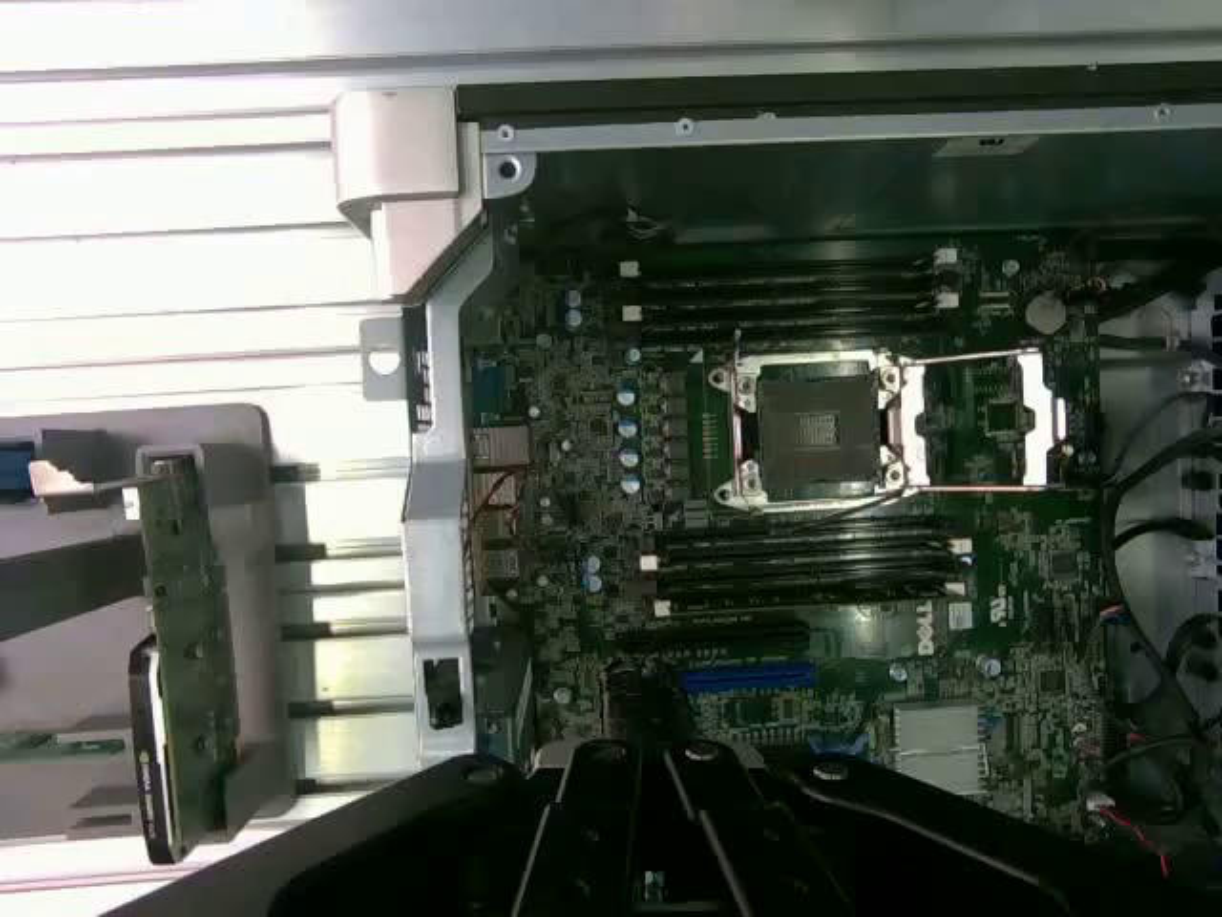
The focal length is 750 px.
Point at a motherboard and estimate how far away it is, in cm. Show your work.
Position in the image: (791, 476)
Edges: (778, 245), (790, 745)
Size in the image = sqrt((790 - 778)**2 + (745 - 245)**2) = 500 px
True size ~ 24.1 cm
Distance from the camera = focal length * true size / size in the image = 750 * 24.1 / 500 = 36.1 cm
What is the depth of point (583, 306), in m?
0.354
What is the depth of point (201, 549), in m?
0.326
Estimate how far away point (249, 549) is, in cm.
36.9
